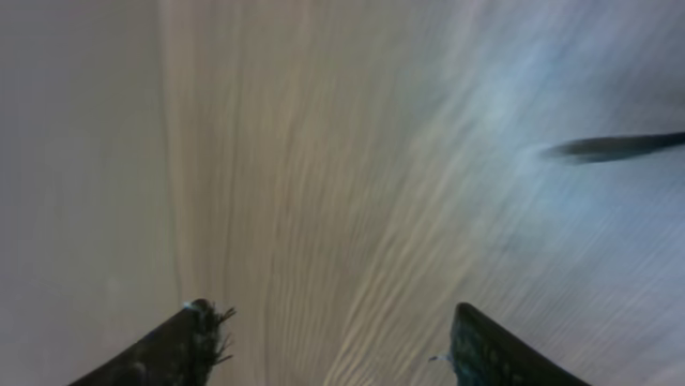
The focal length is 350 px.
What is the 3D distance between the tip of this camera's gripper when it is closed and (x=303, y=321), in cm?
33.4

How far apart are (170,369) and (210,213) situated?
0.445 meters

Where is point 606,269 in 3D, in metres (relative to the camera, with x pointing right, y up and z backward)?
(0.139, -0.041, -0.180)

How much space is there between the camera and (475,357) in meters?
0.082

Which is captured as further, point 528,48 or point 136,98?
point 136,98

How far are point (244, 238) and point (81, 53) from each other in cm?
27.6

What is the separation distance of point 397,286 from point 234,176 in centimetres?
23.4

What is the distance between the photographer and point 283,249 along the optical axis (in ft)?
1.271

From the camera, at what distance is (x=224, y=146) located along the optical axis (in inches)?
16.03

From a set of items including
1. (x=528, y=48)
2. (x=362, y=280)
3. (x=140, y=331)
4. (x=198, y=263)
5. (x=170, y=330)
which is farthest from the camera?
(x=140, y=331)

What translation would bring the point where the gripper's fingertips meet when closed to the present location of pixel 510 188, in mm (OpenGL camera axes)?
(99, 37, -106)

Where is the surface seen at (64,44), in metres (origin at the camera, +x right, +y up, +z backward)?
(-0.292, 0.155, -0.366)

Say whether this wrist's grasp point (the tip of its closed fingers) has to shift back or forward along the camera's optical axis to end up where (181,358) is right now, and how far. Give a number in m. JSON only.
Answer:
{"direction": "back", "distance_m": 0.022}

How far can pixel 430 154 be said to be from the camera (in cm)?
22.9

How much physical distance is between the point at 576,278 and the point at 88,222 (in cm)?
58.1

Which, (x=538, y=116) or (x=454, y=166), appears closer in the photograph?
(x=538, y=116)

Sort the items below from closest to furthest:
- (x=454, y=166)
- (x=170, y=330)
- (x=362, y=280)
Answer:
1. (x=170, y=330)
2. (x=454, y=166)
3. (x=362, y=280)

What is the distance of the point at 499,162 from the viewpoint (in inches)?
7.91

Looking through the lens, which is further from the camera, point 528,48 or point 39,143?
point 39,143

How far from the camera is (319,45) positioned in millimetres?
266

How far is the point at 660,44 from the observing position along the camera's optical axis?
143 millimetres

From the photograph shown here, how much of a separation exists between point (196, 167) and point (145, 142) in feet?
0.291

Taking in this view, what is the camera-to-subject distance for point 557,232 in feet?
0.626

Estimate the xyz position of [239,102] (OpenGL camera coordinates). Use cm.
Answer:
(-10.4, 9.2, -36.0)

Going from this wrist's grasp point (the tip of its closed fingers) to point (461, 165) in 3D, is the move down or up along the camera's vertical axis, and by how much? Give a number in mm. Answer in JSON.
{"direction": "up", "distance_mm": 51}

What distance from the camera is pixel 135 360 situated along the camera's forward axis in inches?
2.48

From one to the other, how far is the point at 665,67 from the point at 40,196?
1.935 feet
